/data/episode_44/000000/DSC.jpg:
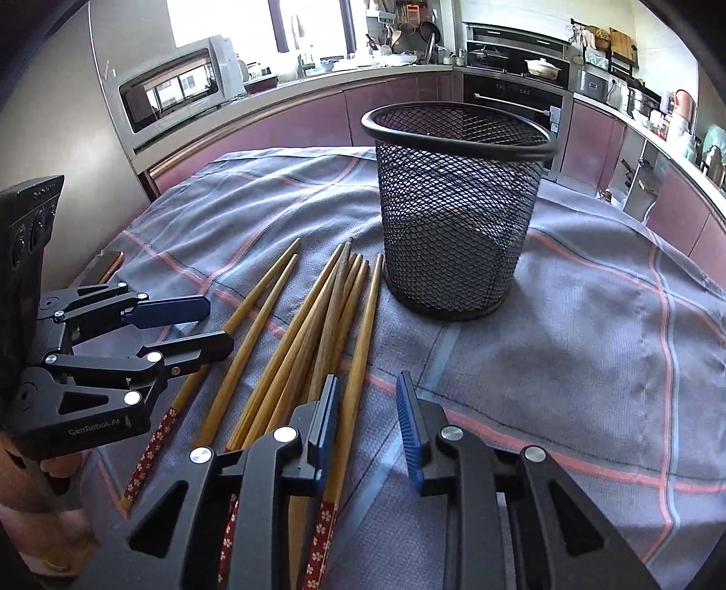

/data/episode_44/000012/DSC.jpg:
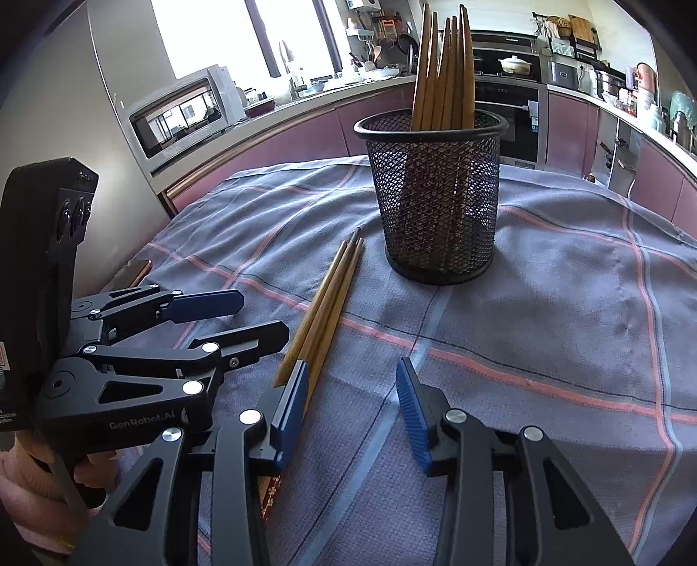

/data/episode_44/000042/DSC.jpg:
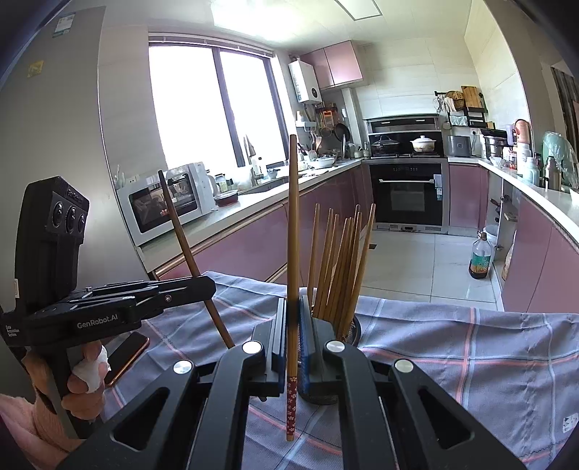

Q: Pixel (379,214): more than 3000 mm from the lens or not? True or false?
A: false
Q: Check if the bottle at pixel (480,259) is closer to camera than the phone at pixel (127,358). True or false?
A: false
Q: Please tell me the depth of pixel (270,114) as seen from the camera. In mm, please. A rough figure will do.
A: 2012 mm
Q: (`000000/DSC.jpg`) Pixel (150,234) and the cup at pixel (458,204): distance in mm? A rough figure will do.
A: 349 mm
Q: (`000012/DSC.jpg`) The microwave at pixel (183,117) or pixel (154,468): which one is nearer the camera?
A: pixel (154,468)
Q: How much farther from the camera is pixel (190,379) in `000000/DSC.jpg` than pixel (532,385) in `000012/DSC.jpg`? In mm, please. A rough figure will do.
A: 30 mm
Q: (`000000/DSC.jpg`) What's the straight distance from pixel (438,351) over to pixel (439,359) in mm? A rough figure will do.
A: 4 mm
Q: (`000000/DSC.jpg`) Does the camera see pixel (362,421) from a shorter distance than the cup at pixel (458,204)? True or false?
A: false
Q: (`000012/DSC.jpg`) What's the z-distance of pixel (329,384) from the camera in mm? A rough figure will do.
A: 137 mm
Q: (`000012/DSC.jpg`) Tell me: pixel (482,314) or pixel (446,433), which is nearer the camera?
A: pixel (446,433)
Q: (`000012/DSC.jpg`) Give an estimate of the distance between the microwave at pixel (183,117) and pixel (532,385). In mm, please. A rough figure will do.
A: 965 mm
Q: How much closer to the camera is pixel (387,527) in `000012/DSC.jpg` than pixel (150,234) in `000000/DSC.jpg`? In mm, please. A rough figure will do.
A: 178 mm
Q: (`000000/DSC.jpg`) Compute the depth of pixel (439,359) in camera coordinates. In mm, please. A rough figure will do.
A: 133 mm
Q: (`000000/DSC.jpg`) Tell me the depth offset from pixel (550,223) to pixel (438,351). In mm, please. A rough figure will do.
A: -49 mm
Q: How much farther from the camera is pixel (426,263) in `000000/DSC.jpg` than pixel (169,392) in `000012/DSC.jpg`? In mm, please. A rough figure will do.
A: 52 mm
